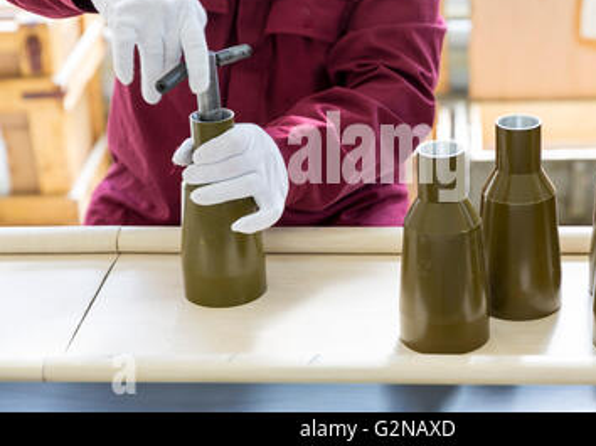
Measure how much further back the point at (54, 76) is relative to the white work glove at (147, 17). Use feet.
about 4.4 ft
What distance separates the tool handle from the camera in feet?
about 4.9 ft
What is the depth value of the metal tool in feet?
about 4.9 ft
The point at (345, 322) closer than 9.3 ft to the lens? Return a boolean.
true
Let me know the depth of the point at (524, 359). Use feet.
about 4.6 ft
